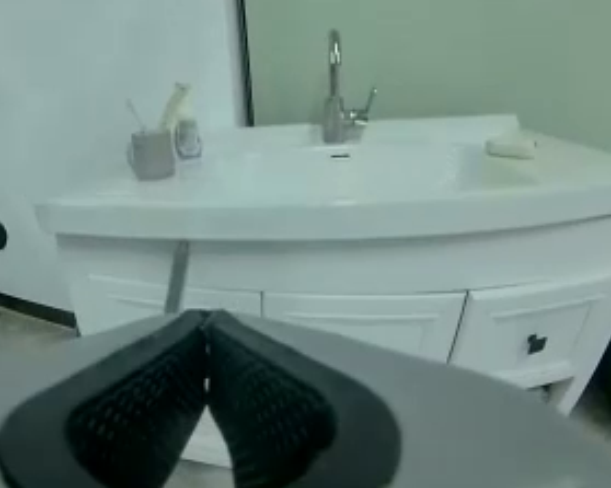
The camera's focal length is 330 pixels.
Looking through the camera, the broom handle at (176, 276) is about 46.6 cm away.
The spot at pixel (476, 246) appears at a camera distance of 46.4 cm.
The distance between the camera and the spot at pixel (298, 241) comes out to 45.5 cm.
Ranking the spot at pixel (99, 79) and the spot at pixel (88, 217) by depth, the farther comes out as the spot at pixel (99, 79).
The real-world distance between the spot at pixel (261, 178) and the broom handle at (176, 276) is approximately 33.1 cm.
